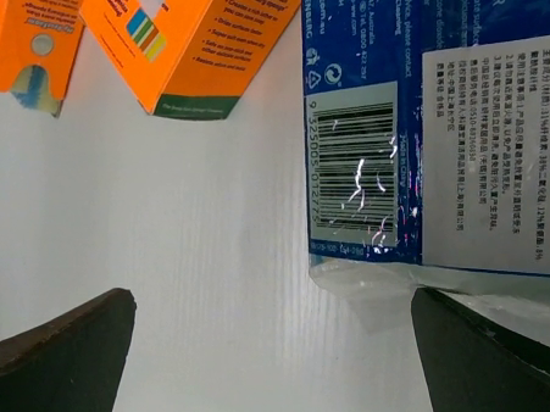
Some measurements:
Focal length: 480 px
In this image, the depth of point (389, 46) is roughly 5 inches.
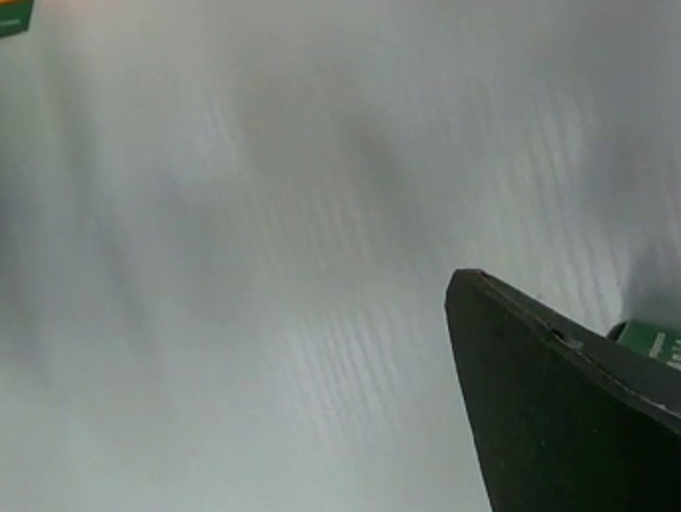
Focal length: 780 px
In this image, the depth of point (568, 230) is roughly 8 inches.
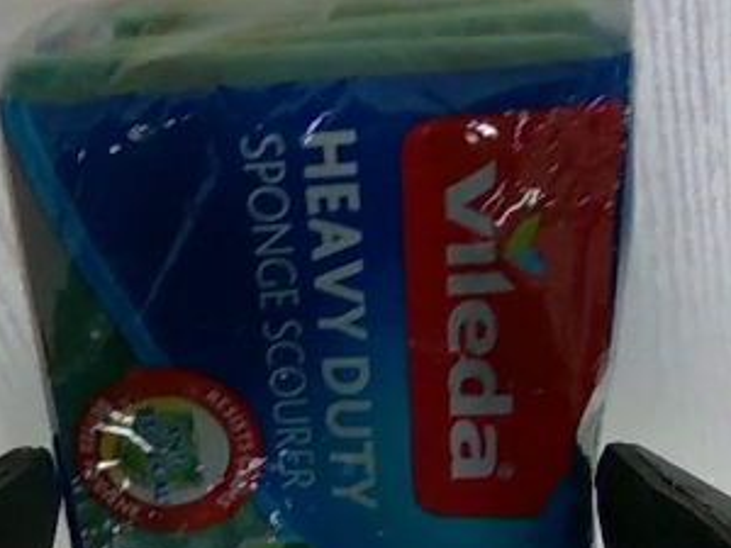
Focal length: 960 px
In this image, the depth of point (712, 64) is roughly 7 inches.
